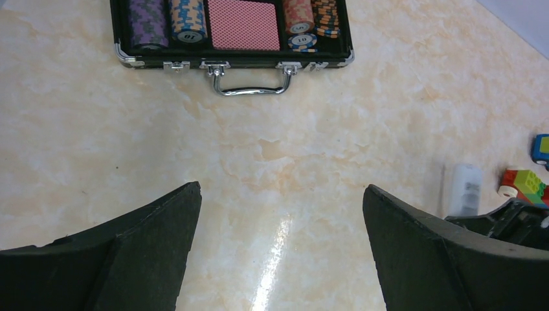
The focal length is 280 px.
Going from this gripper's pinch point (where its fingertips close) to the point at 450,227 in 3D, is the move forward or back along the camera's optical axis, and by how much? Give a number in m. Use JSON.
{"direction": "back", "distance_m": 0.058}

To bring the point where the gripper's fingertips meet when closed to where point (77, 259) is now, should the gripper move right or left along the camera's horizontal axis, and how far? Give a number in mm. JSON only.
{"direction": "left", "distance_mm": 45}

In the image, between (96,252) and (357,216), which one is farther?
(357,216)

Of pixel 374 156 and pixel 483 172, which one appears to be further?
pixel 483 172

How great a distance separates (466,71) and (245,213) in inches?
19.61

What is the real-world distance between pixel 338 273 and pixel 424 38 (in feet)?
1.412

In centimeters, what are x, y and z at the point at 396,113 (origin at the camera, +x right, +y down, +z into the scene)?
(19.4, -6.9, 46.1)

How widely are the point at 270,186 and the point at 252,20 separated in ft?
0.715

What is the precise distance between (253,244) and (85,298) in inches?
11.98

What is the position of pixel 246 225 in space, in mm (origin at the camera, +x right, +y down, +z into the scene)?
(-41, 89, 357)

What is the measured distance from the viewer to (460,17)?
1.773ft

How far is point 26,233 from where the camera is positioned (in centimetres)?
27.8

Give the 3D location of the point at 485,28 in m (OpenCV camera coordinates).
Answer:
(0.421, -0.260, 0.564)

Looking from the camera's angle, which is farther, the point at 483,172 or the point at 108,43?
the point at 483,172

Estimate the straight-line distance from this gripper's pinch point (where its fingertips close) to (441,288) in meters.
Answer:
0.088

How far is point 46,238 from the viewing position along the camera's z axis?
28.3 centimetres

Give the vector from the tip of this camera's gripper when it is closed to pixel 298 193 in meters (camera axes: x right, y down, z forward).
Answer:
(0.026, 0.033, 0.236)

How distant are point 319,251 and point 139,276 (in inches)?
13.07

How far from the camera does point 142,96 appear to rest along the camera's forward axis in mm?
327

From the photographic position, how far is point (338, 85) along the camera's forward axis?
1.393 ft

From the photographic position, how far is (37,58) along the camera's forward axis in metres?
0.294

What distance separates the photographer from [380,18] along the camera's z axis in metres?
0.467

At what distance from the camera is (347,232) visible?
1.338 ft

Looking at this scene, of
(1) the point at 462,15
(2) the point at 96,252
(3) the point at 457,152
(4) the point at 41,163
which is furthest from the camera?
(1) the point at 462,15

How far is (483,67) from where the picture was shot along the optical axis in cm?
55.1

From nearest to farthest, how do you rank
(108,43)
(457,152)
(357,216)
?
(108,43) → (357,216) → (457,152)

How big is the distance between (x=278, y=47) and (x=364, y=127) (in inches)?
7.09
